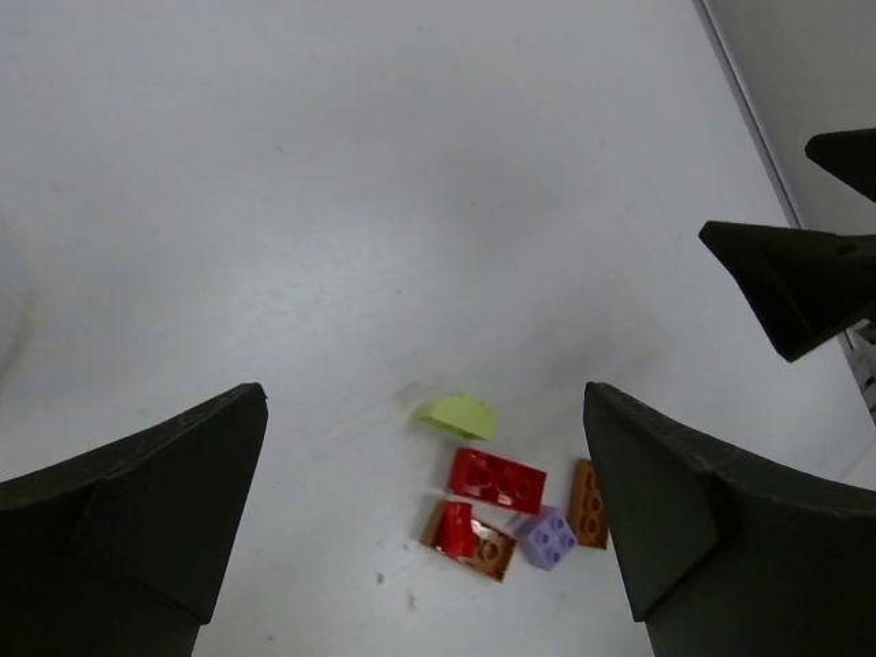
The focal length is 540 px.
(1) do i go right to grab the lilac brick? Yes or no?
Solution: yes
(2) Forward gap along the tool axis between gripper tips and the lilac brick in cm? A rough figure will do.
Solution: 4 cm
